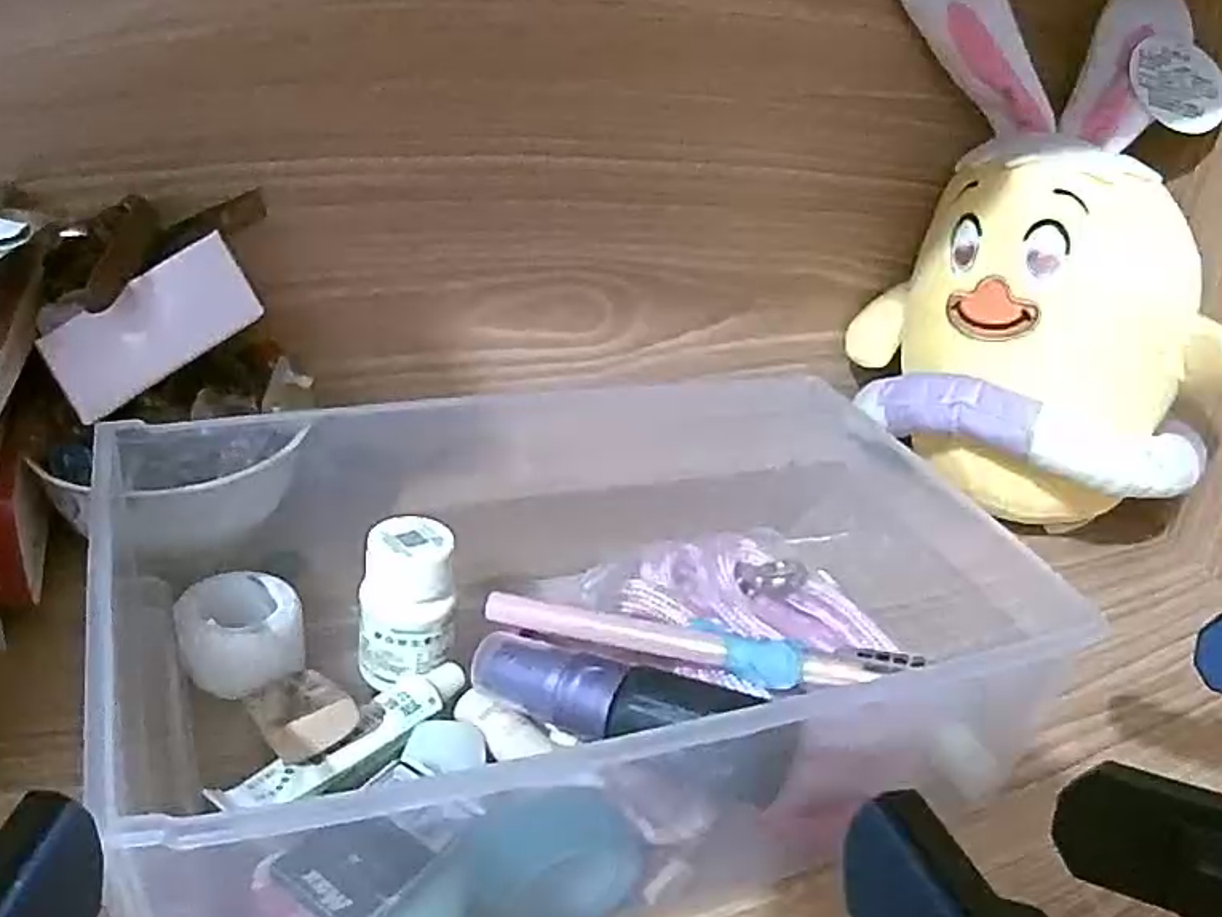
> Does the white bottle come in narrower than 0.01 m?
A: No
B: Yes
A: No
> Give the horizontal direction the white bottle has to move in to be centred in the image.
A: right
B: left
A: right
